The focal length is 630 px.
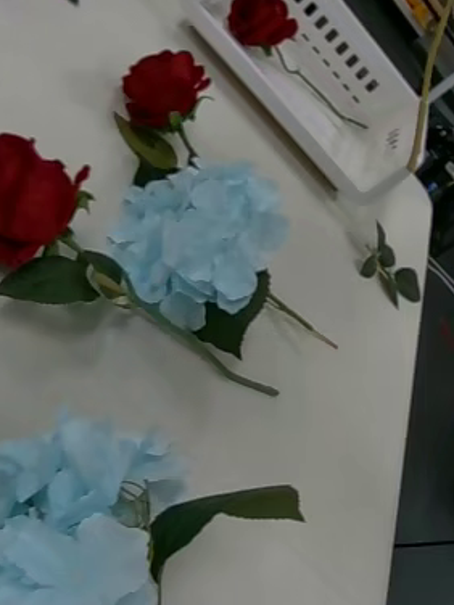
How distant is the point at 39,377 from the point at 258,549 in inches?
8.15

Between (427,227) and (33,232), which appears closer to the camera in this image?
(33,232)

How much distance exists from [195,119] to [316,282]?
0.744ft

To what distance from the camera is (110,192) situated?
552mm

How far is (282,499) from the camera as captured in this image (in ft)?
1.175

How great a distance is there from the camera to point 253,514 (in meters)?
0.353

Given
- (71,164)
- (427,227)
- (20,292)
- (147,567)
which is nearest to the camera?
(147,567)

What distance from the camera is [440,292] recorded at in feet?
10.307

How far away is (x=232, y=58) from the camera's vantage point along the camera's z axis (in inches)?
31.41

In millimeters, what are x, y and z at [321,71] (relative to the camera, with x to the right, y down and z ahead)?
(150, -367, 1019)

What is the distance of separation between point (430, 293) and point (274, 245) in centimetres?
267.3

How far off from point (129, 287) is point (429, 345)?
245.9 cm

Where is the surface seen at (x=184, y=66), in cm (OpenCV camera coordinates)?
(-4.0, -22.1, 60.3)

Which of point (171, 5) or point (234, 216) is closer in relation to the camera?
point (234, 216)

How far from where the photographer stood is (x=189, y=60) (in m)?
0.613

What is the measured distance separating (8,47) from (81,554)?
457 mm

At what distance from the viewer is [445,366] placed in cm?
274.9

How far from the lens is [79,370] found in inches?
17.08

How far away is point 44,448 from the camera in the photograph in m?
0.319

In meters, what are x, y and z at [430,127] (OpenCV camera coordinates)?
(0.450, -0.386, 1.400)

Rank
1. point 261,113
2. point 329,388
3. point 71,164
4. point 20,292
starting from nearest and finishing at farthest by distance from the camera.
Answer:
point 20,292, point 71,164, point 329,388, point 261,113

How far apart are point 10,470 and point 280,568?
25.0 centimetres
